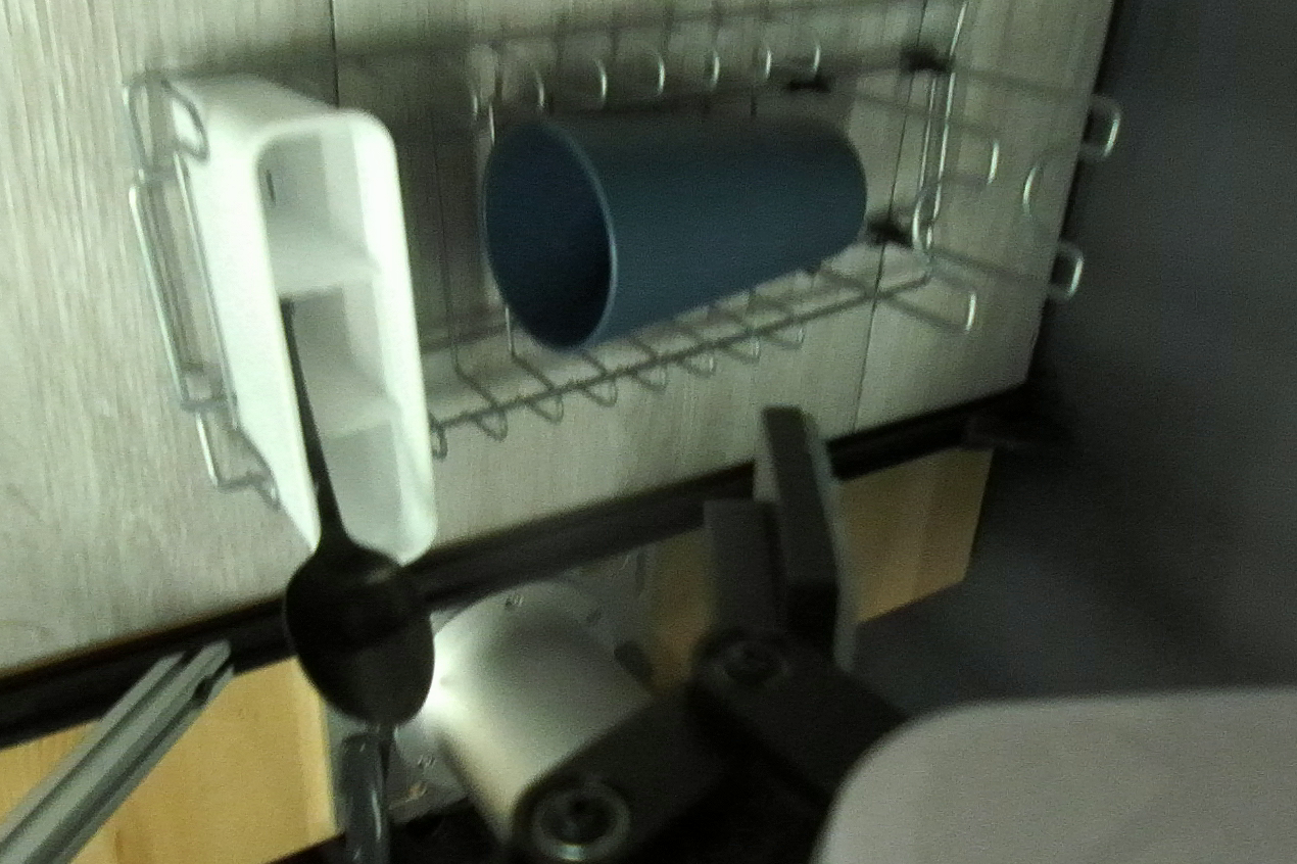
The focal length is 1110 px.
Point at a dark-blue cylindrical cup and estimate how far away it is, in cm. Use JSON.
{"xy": [672, 223], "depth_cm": 40.2}
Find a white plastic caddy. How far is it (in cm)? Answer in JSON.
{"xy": [399, 328], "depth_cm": 35.3}
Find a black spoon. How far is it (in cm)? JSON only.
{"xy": [361, 626], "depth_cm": 32.0}
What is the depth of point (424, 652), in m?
0.327
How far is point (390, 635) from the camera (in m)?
0.320
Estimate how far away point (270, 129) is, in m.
0.301
